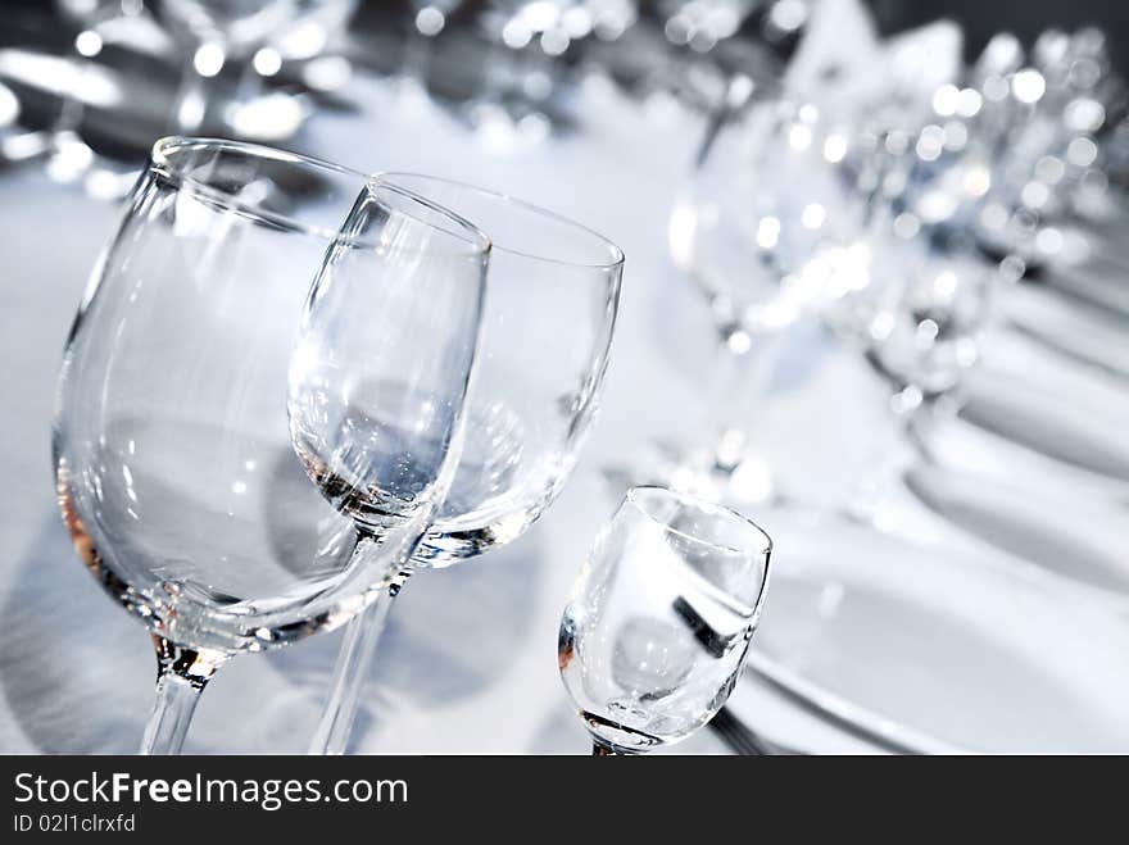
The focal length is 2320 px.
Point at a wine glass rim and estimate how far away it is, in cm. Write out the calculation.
Pixel: (309, 160)
Endpoints: (150, 153), (489, 240)
Size in pixels = sqrt((489 - 150)^2 + (240 - 153)^2) = 350 px
True size: about 7.1 cm
Distance = focal length * true size / size in pixels = 2320 * 7.1 / 350 = 47.1 cm
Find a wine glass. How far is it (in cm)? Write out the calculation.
Pixel: (263, 399)
Endpoints: (161, 748), (325, 163)
Size in pixels = sqrt((325 - 161)^2 + (748 - 163)^2) = 608 px
True size: about 11.9 cm
Distance = focal length * true size / size in pixels = 2320 * 11.9 / 608 = 45.4 cm
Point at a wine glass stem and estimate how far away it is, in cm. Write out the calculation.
Pixel: (352, 673)
Endpoints: (321, 754), (403, 572)
Size in pixels = sqrt((403 - 321)^2 + (754 - 572)^2) = 200 px
True size: about 4.8 cm
Distance = focal length * true size / size in pixels = 2320 * 4.8 / 200 = 55.7 cm
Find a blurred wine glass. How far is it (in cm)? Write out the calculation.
Pixel: (757, 258)
Endpoints: (711, 496), (788, 104)
Size in pixels = sqrt((788 - 711)^2 + (496 - 104)^2) = 399 px
True size: about 15.4 cm
Distance = focal length * true size / size in pixels = 2320 * 15.4 / 399 = 89.5 cm
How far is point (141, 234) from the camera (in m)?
0.441
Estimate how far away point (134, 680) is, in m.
0.569
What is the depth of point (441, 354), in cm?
46.8
